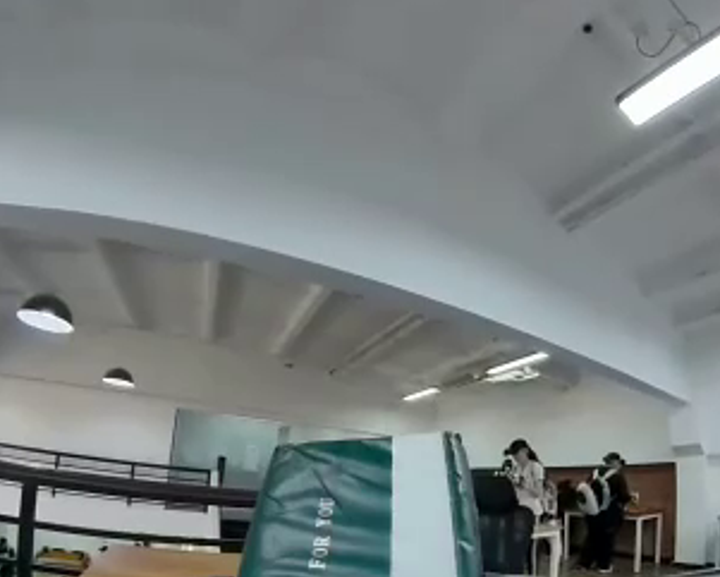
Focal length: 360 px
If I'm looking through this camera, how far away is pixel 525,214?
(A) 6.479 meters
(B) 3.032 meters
B
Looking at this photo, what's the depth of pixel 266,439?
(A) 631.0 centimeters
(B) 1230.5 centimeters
A
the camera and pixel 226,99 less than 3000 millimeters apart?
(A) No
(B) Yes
B
